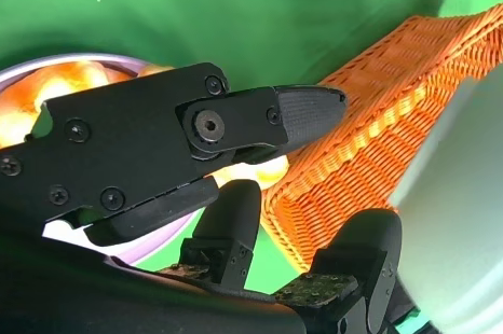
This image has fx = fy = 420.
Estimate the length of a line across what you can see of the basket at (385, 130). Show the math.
Real size ≈ 26.1 cm
Edge pixels: (273, 242), (458, 17)
Apparent size = √((458 - 273)² + (242 - 17)²) = 291 px
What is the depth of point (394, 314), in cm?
94.0
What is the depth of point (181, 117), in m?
0.080
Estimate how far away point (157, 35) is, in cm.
27.7
